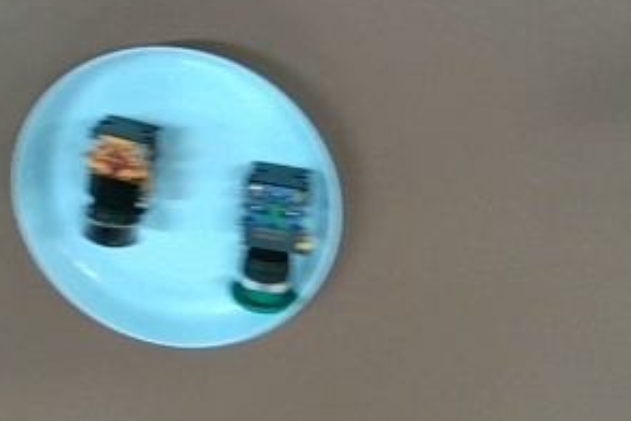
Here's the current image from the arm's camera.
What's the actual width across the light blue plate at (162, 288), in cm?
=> ~18.5 cm
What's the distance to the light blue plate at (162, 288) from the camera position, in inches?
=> ~19.6 in
